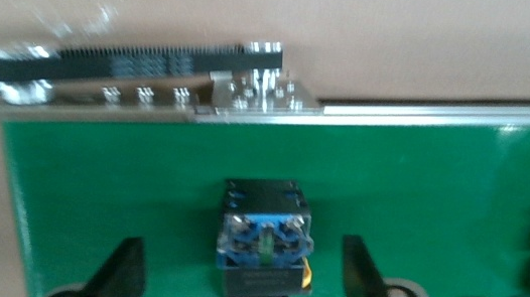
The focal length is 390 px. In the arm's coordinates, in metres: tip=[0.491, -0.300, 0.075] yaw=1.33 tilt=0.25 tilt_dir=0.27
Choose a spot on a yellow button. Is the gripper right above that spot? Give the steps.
Yellow button: pixel (263, 243)
Where the gripper would land: (244, 249)
Gap right in the picture ≈ 0.008 m
Gap up in the picture ≈ 0.007 m
Picture right, in the arm's axes = (cos(yaw), sin(yaw)) = (cos(1.33), sin(1.33)) = (0.238, 0.971)
Picture up, in the arm's axes = (-sin(yaw), cos(yaw)) = (-0.971, 0.238)
Move = gap right * picture right + gap up * picture up = 0.008 * (0.238, 0.971) + 0.007 * (-0.971, 0.238) = (-0.005, 0.009) m
Target = tip + move = (0.491, -0.300) + (-0.005, 0.009) = (0.486, -0.291) m
Distance to move = sqrt((-0.005)^2 + 0.009^2) = 0.010 m
Lined up (within 0.02 m)? 0.010 < 0.02, so yes
